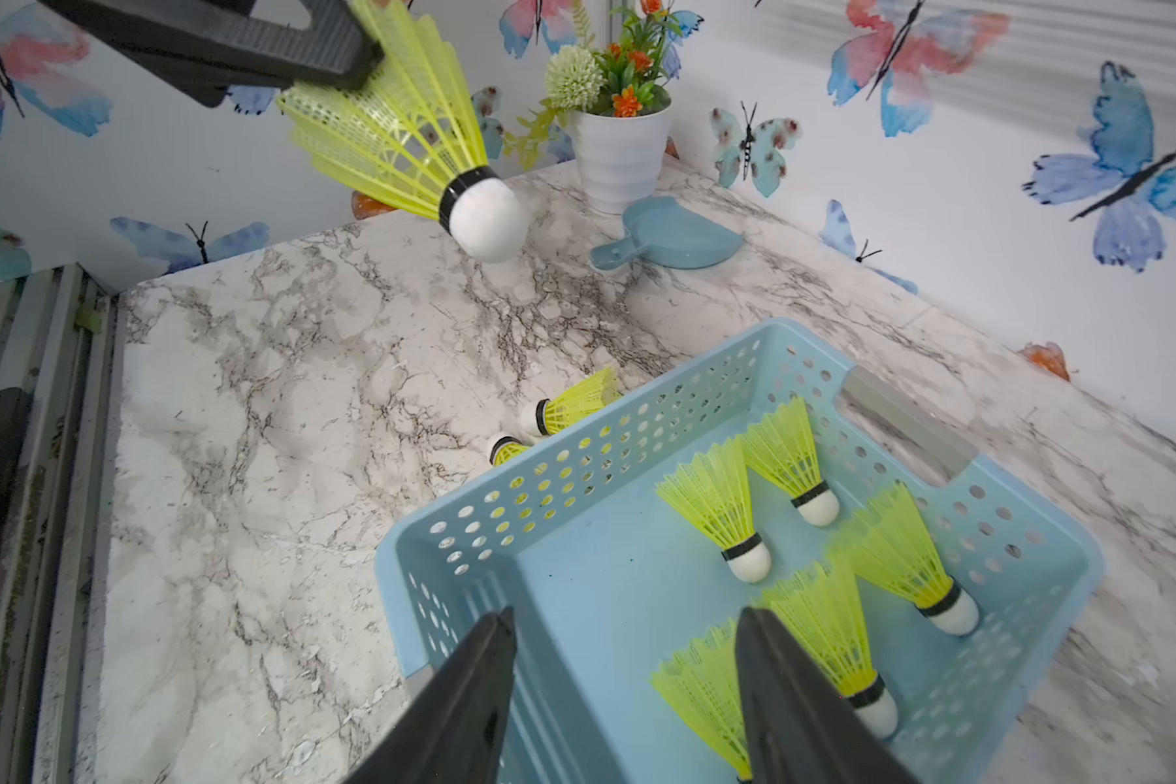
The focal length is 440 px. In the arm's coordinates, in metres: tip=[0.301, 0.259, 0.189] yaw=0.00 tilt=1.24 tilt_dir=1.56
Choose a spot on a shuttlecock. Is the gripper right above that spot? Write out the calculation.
Shuttlecock: pixel (391, 137)
Where the gripper would land: (601, 760)
Error right in the image ≈ -0.068 m
Error up in the image ≈ 0.106 m
Image right, in the arm's axes = (cos(yaw), sin(yaw)) = (cos(0.00), sin(0.00)) = (1.000, 0.000)
Image up, in the arm's axes = (-sin(yaw), cos(yaw)) = (0.000, 1.000)
Move = error right × image right + error up × image up = -0.068 × (1.000, 0.000) + 0.106 × (0.000, 1.000) = (-0.068, 0.106) m
Goal = tip + move = (0.301, 0.259) + (-0.068, 0.106) = (0.233, 0.365) m
Distance to move = √((-0.068)² + 0.106²) = 0.126 m
Lined up (within 0.02 m)? 0.126 ≥ 0.02, so no
